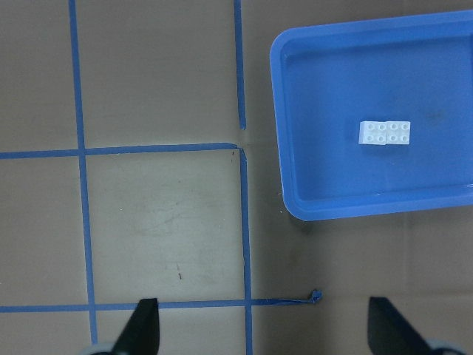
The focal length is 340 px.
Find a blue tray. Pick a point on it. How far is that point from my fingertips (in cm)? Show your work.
Where the fingertips would meet: pixel (264, 301), depth ≈ 16.0 cm
Blue tray: pixel (341, 75), depth ≈ 49.9 cm
Ahead = object depth − fingertip depth = 49.9 − 16.0 = 33.9 cm
Right of the fingertips ≈ 13.6 cm
Down from the fingertips ≈ -20.6 cm
Straight-line distance = √(ahead² + right² + down²) = √(33.9² + 13.6² + (-20.6)²) = 41.9 cm
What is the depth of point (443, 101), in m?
0.499
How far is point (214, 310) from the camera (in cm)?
52.8
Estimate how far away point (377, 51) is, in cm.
49.5
